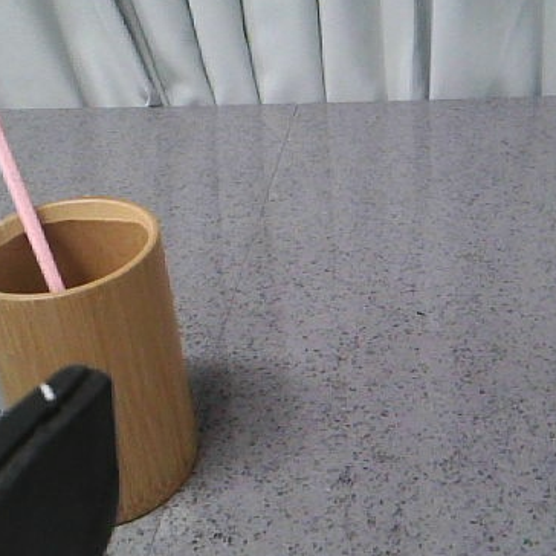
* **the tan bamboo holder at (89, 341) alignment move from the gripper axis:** 9.7 cm left, then 8.4 cm down.
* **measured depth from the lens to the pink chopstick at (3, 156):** 34.2 cm.
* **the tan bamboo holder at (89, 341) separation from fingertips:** 20.8 cm.
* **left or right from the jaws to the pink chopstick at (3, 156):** Left.
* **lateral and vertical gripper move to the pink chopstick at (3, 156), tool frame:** 14.8 cm left, then 2.7 cm down.
